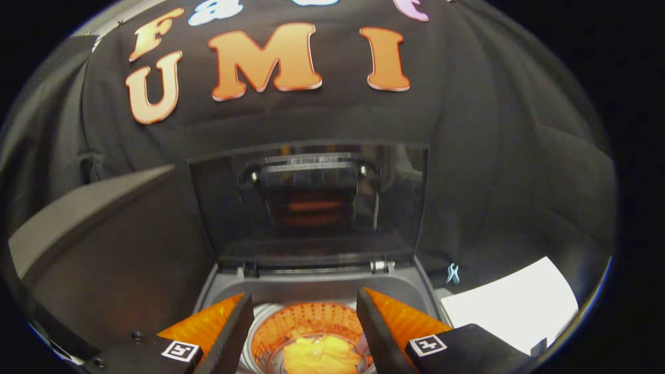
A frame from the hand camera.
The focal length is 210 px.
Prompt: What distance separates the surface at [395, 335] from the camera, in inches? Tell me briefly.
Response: The surface at [395, 335] lies at roughly 3.0 in from the camera.

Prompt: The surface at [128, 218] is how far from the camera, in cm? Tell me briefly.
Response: The depth of the surface at [128, 218] is 16.6 cm.

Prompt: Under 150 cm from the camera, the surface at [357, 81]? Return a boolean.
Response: true

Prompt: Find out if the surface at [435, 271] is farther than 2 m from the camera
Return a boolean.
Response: false

